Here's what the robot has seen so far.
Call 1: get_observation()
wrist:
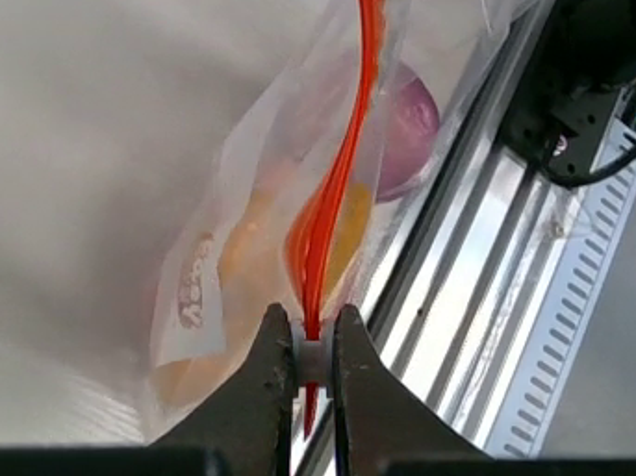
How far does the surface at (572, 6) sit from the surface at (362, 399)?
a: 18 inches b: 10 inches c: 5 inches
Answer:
a
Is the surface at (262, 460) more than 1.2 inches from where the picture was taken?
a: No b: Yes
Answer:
b
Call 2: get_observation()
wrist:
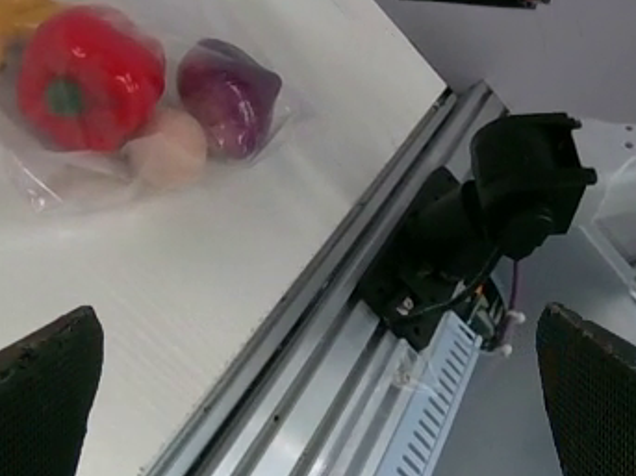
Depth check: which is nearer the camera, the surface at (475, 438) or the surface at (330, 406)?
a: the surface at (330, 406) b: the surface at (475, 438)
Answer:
a
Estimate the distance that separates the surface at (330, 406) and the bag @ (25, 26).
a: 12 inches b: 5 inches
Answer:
a
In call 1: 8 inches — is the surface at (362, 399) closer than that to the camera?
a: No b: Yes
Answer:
b
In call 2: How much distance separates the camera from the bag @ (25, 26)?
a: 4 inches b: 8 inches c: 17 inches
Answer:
c
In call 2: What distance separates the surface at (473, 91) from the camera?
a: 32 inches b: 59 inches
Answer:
a
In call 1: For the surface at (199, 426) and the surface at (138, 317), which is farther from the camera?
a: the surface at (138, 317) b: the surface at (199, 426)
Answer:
a
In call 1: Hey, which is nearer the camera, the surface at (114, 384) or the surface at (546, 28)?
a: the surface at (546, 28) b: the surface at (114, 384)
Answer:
b
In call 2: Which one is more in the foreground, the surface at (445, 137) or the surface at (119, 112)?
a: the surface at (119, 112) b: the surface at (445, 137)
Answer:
a
